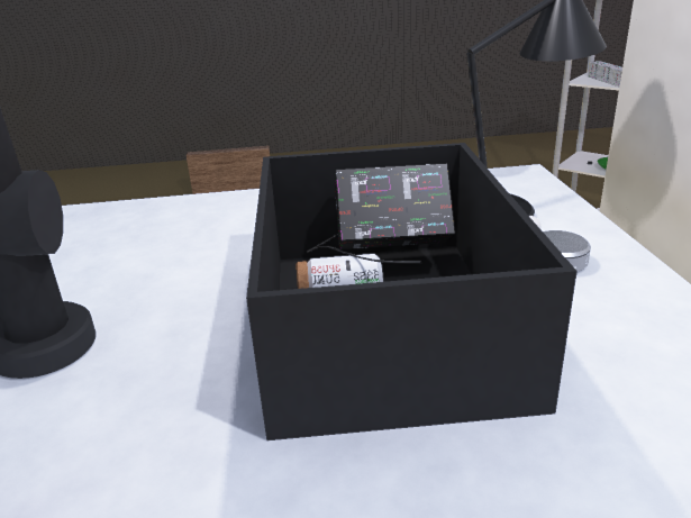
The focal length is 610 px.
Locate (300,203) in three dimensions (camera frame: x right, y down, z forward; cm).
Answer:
(-6.8, -8.4, 91.9)

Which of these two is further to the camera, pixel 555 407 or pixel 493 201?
pixel 493 201

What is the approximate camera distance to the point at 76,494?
1.856 feet

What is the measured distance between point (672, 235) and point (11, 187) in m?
1.08

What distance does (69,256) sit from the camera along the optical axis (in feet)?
3.32

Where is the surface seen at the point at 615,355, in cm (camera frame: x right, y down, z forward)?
(31.6, 11.3, 71.3)

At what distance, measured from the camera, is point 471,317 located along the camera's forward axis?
56.6 cm

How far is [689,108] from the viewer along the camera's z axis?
105.1cm

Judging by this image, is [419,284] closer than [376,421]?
Yes

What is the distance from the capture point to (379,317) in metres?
0.56

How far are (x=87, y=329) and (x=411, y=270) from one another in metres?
0.46

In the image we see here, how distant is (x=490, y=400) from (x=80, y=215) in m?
0.89

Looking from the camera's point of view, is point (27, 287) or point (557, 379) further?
point (27, 287)

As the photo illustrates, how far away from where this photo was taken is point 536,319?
0.57m

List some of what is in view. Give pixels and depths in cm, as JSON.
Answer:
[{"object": "box", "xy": [393, 206], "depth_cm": 82.5}]

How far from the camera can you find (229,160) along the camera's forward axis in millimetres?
2730

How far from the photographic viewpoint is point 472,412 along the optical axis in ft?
2.04

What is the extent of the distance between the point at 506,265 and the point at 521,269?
5.4cm
